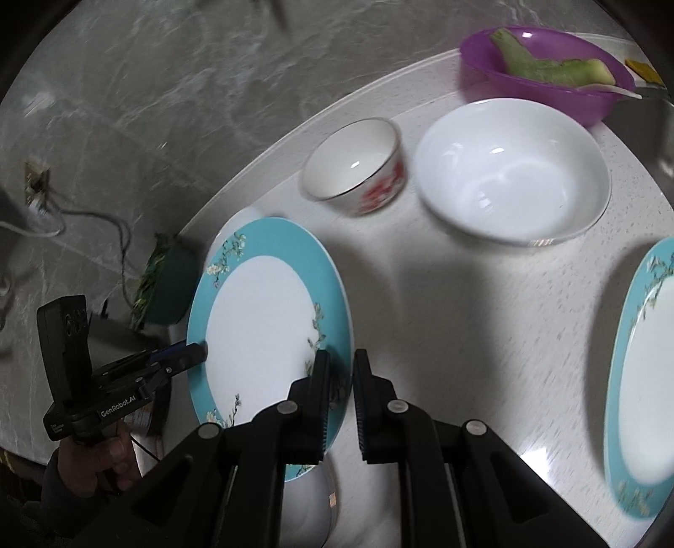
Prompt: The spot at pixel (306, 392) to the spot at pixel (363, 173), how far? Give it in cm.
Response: Roughly 27.0 centimetres.

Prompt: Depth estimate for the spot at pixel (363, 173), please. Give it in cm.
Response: The depth is 29.1 centimetres.

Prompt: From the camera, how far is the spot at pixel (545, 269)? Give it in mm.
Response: Close to 150 millimetres.

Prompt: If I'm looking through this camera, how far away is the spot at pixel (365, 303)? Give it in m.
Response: I'd say 0.232 metres.

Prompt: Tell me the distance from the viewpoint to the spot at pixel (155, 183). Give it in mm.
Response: Somewhere near 338 millimetres.

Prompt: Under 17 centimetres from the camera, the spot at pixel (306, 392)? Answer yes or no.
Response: Yes.

